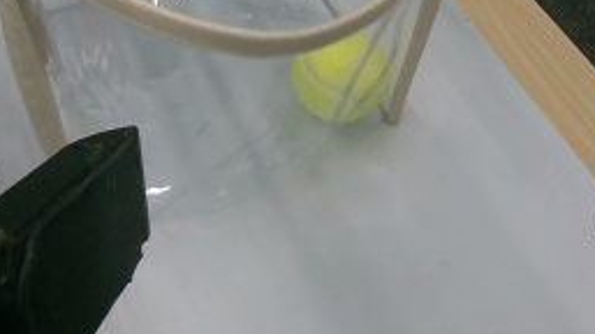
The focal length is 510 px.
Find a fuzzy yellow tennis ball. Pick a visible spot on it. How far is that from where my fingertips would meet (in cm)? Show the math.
Where the fingertips would meet: pixel (369, 147), depth ≈ 11.2 cm
Fuzzy yellow tennis ball: pixel (339, 73), depth ≈ 32.6 cm
Forward = object depth - fingertip depth = 32.6 - 11.2 = 21.4 cm
Right of the fingertips ≈ -0.3 cm
Down from the fingertips ≈ -3.5 cm
Total distance = sqrt(forward^2 + right^2 + down^2) = sqrt(21.4^2 + (-0.3)^2 + (-3.5)^2) = 21.7 cm
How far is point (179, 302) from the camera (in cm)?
30.5
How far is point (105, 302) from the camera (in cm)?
7.5
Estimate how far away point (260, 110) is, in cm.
38.2
